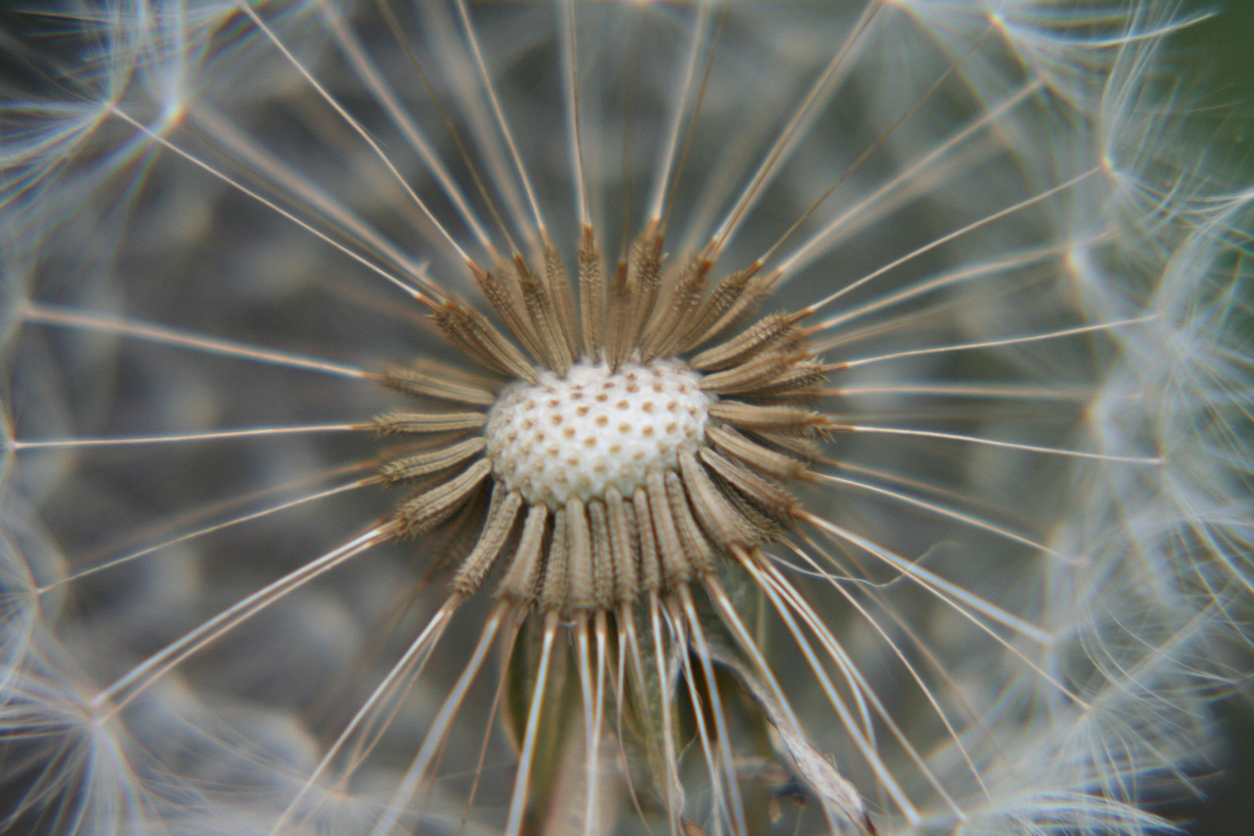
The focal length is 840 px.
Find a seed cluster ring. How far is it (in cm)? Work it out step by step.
Location: (608, 430)
Edges: (390, 483), (827, 366)
Size in pixels = √((827 − 390)² + (483 − 366)²) = 452 px
True size ≈ 1.4 cm
Distance = focal length × true size / size in pixels = 840 × 1.4 / 452 = 2.6 cm
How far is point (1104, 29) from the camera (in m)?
0.030
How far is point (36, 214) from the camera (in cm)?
2.9
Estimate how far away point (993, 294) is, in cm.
3.3
